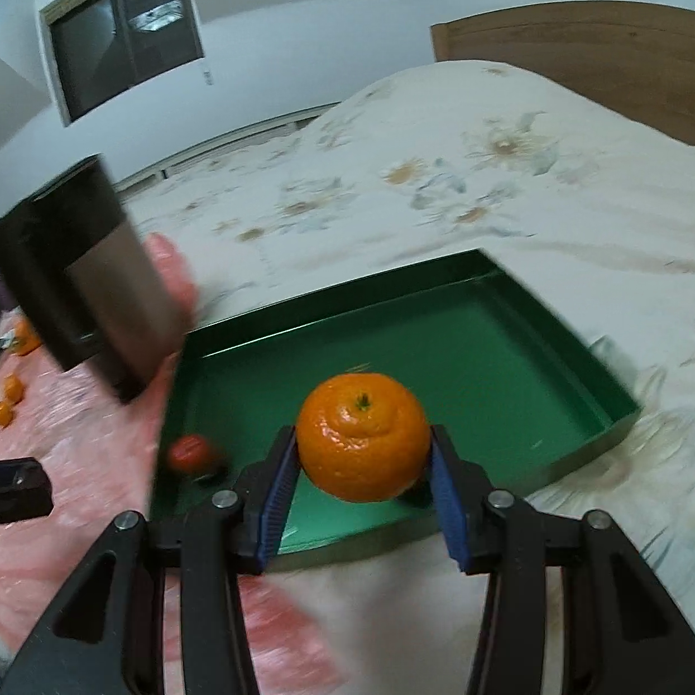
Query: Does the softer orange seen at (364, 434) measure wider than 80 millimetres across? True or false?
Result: false
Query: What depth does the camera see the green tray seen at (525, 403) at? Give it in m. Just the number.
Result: 0.21
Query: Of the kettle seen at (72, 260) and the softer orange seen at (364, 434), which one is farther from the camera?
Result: kettle
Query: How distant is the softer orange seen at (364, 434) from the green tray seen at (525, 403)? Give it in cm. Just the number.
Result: 16
